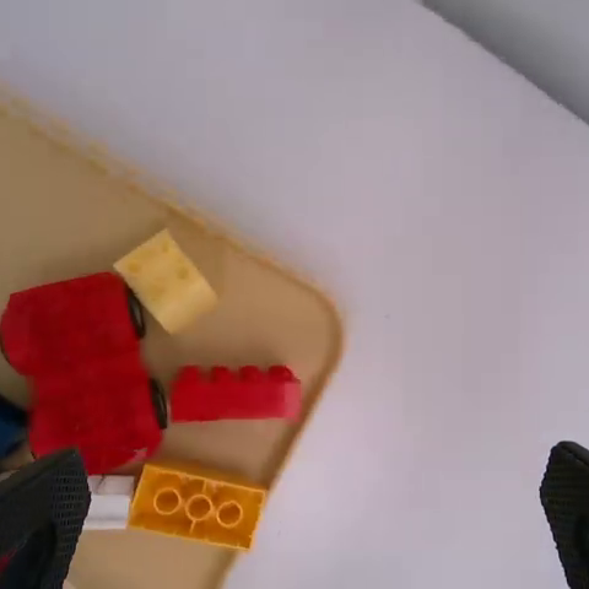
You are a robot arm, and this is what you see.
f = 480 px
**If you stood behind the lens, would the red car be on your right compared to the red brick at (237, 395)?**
no

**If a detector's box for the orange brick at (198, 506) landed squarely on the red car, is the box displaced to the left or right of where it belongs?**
left

